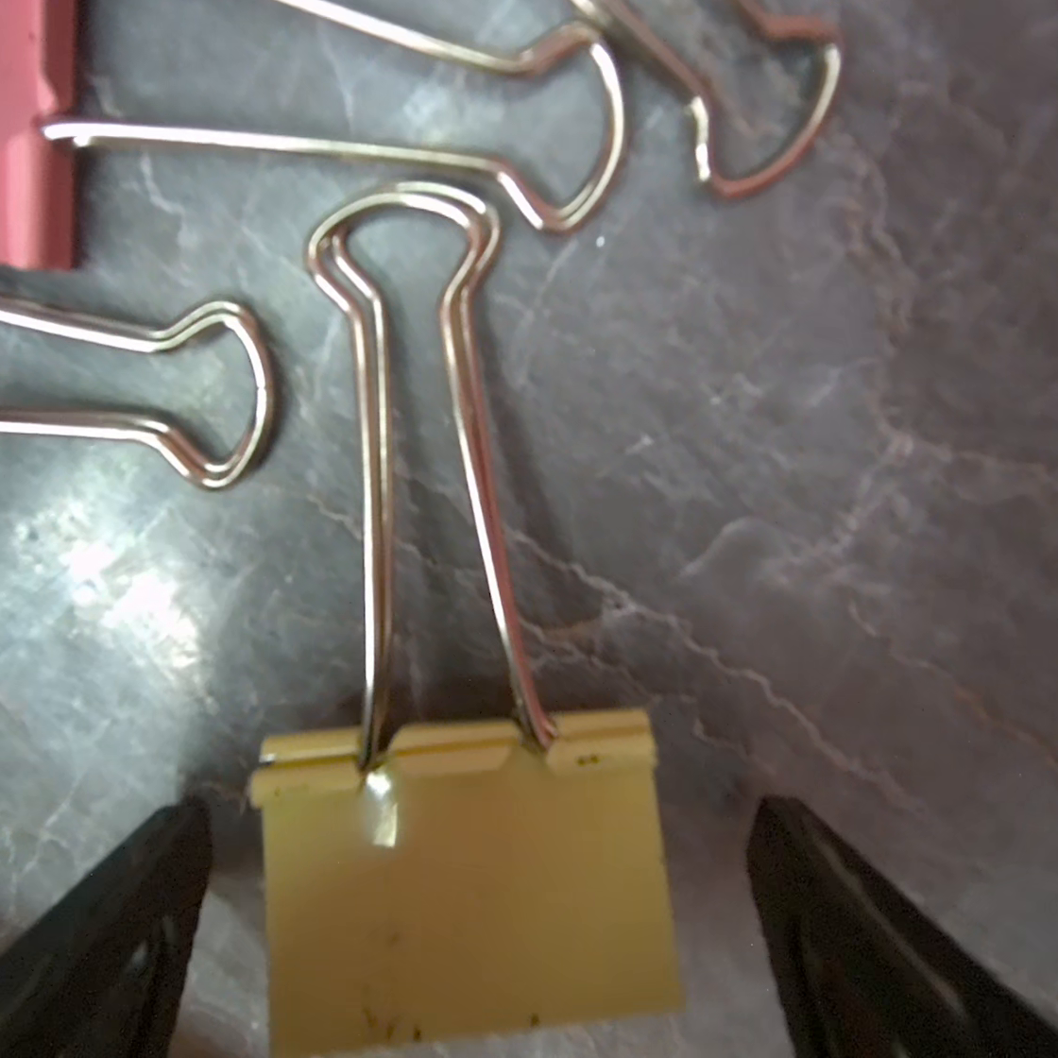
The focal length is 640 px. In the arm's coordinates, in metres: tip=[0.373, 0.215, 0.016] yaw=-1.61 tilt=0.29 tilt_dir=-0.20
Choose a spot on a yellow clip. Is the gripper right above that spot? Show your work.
Yellow clip: pixel (469, 895)
Going straight down, the gripper lands at: (474, 847)
Offset right in the picture ≈ -0.001 m
Offset up in the picture ≈ 0.006 m (measured in the arm's xy plane; from this camera angle, the point appears below the landing spot)
Picture right, in the arm's axes = (cos(yaw), sin(yaw)) = (cos(-1.61), sin(-1.61)) = (-0.039, -0.999)
Picture up, in the arm's axes = (-sin(yaw), cos(yaw)) = (0.999, -0.039)
Move = offset right × picture right + offset up × picture up = -0.001 × (-0.039, -0.999) + 0.006 × (0.999, -0.039) = (0.006, 0.001) m
Target = tip + move = (0.373, 0.215) + (0.006, 0.001) = (0.379, 0.216) m
Distance to move = √(0.006² + 0.001²) = 0.006 m
Lined up (within 0.02 m)? 0.006 < 0.02, so yes
